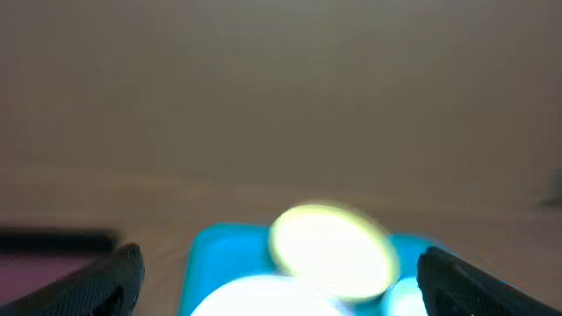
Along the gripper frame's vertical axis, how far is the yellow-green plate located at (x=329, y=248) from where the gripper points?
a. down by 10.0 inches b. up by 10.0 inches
a

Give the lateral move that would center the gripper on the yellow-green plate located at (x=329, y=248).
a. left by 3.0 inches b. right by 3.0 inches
b

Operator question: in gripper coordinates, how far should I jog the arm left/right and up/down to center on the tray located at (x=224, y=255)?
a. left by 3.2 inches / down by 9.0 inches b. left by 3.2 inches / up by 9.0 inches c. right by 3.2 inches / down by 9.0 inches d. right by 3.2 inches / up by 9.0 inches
a

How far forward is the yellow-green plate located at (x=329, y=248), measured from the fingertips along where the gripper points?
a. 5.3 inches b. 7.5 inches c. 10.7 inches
c

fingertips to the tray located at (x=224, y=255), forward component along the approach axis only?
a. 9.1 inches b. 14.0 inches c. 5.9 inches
a

